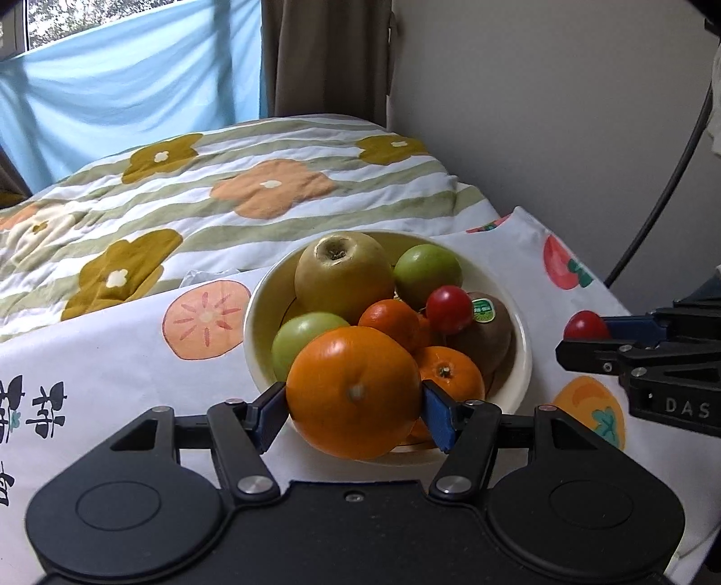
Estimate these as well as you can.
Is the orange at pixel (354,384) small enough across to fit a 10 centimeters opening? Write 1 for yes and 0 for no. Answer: 1
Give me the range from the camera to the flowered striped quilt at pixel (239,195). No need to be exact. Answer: 71 centimeters
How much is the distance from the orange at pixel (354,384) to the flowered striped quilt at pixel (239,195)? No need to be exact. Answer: 71 centimeters
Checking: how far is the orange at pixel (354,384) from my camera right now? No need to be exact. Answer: 12 centimeters
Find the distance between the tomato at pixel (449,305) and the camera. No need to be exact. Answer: 21 centimeters
